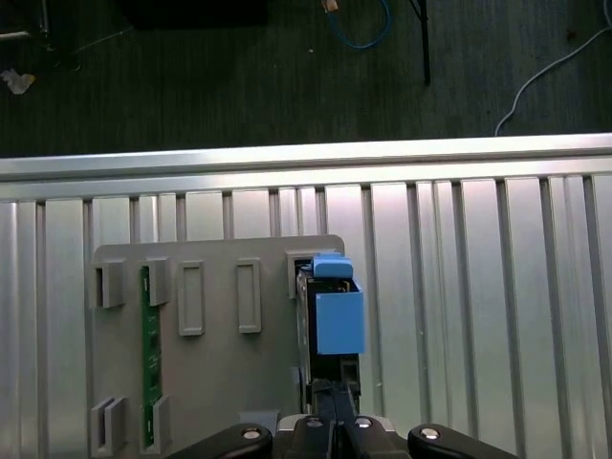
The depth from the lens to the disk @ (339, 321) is 16 centimeters.
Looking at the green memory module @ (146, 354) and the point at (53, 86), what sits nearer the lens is the green memory module @ (146, 354).
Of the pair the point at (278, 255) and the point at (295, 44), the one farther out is the point at (295, 44).
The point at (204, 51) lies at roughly 116 centimeters from the camera.
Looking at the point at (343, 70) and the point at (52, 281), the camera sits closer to the point at (52, 281).
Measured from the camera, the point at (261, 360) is 31 centimeters away.
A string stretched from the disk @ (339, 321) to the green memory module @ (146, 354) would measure 19 centimeters.
